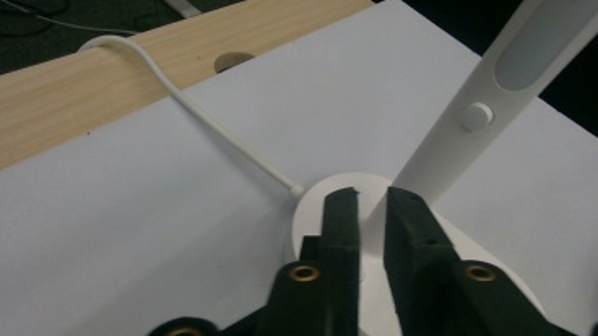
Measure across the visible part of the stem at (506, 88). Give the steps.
Physical size ~ 2.0 cm
Edges: (480, 64), (525, 106)
Size in pixels = sqrt((525 - 480)**2 + (106 - 64)**2) = 62 px
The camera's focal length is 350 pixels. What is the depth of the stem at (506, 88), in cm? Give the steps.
Distance = focal length * physical size / size in pixels = 350 * 2.0 / 62 = 11.3 cm
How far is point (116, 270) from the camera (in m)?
0.191
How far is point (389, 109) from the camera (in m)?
0.329
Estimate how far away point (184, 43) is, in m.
0.330
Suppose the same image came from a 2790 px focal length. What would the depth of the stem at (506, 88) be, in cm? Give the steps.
Distance = focal length * physical size / size in pixels = 2790 * 2.0 / 62 = 90.0 cm
